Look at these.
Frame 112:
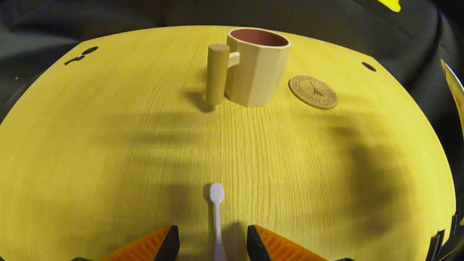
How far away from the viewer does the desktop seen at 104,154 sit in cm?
around 17.9 cm
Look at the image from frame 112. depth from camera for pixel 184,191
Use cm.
around 16.5 cm
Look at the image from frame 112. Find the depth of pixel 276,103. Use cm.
around 26.2 cm
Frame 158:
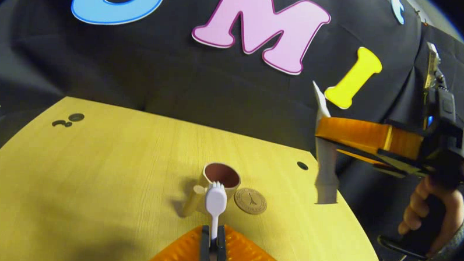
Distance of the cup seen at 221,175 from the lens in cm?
around 36.9 cm
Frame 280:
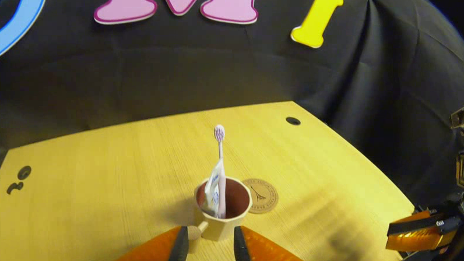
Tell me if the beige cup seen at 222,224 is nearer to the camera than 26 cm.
yes
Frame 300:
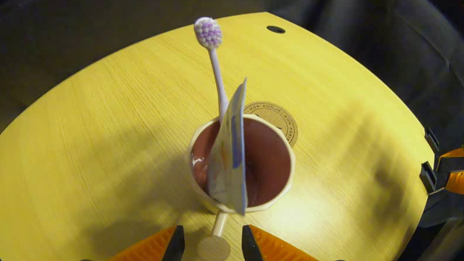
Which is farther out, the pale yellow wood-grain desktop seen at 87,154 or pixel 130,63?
pixel 130,63
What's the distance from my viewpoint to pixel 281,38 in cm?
around 42.7 cm
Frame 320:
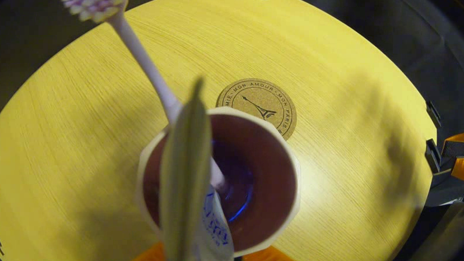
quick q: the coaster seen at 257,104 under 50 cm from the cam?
yes
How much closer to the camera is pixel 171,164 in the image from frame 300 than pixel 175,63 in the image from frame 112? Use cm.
9.9 cm
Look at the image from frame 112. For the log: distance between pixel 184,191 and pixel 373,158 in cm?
around 26.5 cm
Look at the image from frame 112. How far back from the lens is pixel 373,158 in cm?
around 21.8 cm
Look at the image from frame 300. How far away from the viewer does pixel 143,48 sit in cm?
around 33.0 cm
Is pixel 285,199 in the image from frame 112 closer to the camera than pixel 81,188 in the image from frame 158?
yes
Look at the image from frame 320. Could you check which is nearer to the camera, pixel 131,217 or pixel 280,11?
pixel 131,217
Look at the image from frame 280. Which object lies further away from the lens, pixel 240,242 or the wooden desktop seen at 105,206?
the wooden desktop seen at 105,206
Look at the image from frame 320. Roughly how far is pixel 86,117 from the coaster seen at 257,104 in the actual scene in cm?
around 21.0 cm
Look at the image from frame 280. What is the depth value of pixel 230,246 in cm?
around 24.4 cm
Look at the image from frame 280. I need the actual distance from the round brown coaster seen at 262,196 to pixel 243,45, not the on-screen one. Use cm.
around 41.5 cm
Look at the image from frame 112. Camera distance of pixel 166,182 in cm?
around 16.9 cm
